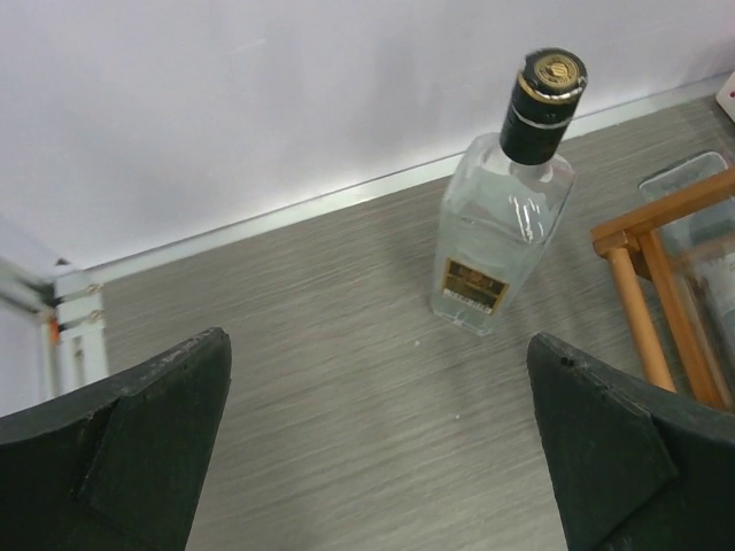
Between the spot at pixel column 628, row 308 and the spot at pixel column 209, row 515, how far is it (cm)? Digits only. 35.1
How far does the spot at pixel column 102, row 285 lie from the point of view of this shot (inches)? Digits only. 19.4
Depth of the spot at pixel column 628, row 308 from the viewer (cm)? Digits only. 27.8
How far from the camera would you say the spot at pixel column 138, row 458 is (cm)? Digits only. 9.6
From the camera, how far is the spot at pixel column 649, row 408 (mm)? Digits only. 82
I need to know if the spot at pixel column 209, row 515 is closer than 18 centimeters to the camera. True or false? false
